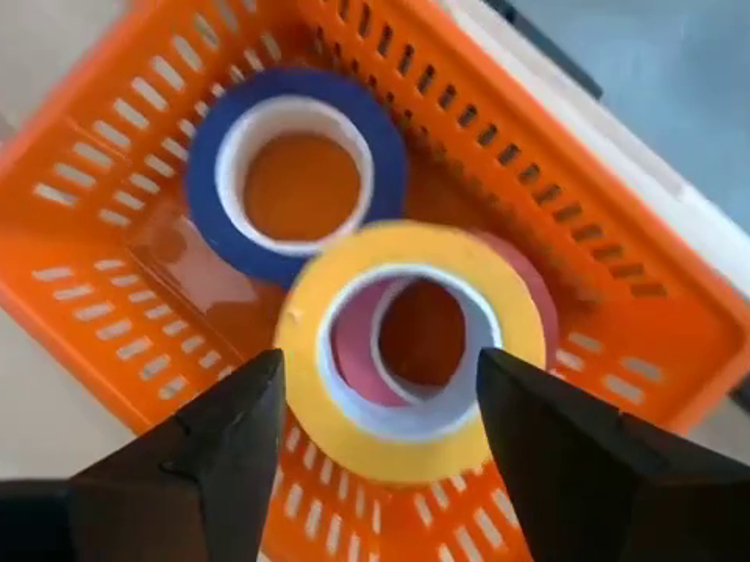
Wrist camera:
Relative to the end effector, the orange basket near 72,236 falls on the left.
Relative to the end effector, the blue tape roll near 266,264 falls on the left.
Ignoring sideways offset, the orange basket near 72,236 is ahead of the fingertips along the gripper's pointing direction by 4 cm.
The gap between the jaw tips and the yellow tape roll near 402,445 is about 2 cm.
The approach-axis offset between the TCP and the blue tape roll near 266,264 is 4 cm.
